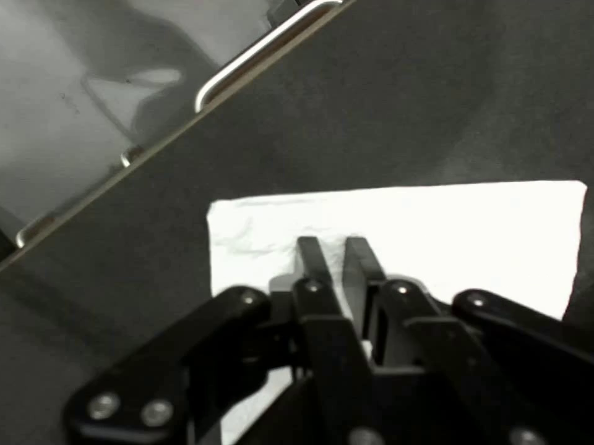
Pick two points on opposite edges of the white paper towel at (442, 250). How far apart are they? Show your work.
True span ≈ 14.6 cm
Endpoints: (210, 250), (578, 250)
Span in the image = 578 - 210 = 368 px
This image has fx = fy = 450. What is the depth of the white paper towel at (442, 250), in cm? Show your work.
Distance = focal length * true span / span in the image = 450 * 14.6 / 368 = 17.9 cm
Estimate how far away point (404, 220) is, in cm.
17.0
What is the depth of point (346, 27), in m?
0.152
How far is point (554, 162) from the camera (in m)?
0.175
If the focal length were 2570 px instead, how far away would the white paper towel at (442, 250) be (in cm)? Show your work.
Distance = focal length * true span / span in the image = 2570 * 14.6 / 368 = 102.0 cm
